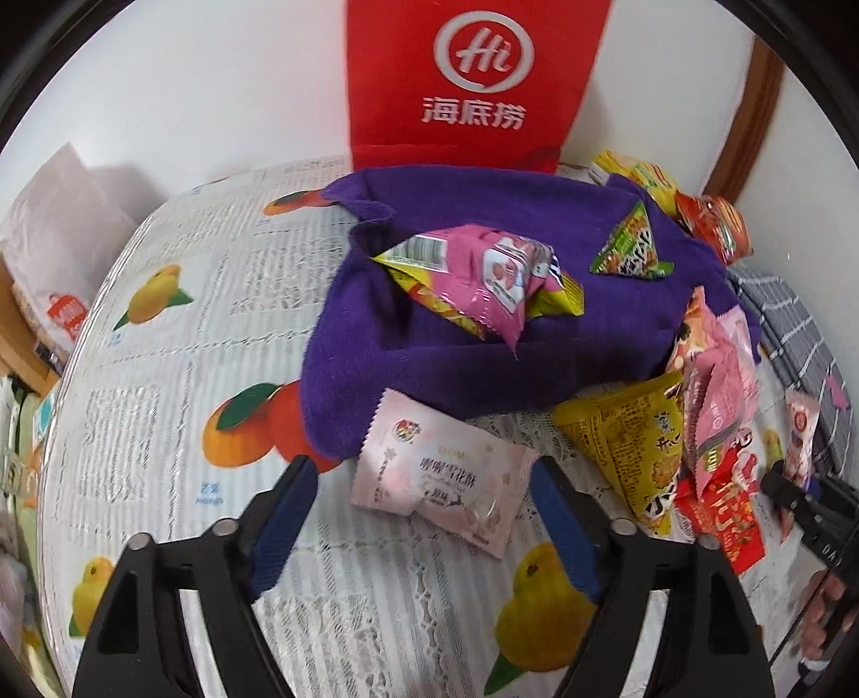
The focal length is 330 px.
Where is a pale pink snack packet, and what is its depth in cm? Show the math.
Position in the image: (441, 473)
Edge pixels: (425, 518), (462, 421)
Size in the image = √((462 − 425)² + (518 − 421)²) = 104 px
True size ≈ 4.4 cm
Depth = focal length × true size / size in the image = 330 × 4.4 / 104 = 14.0 cm
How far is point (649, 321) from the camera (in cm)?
20.7
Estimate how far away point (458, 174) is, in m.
0.25
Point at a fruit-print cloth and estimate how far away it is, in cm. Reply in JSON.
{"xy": [161, 376], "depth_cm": 16.2}
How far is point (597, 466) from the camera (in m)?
0.15
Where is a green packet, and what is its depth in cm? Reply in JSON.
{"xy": [628, 253], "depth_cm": 21.1}
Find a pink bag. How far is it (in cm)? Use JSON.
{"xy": [483, 274], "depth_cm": 13.9}
